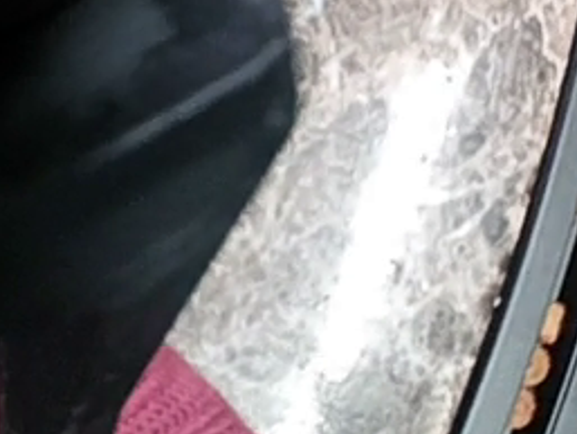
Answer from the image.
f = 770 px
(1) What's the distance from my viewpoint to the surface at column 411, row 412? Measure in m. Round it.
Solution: 0.13 m
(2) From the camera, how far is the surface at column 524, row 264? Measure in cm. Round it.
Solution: 14 cm
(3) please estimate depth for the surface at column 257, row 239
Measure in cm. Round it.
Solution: 13 cm
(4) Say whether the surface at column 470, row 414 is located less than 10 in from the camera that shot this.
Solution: yes
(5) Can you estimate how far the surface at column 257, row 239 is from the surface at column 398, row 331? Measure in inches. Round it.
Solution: 1 in
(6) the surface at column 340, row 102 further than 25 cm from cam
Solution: no
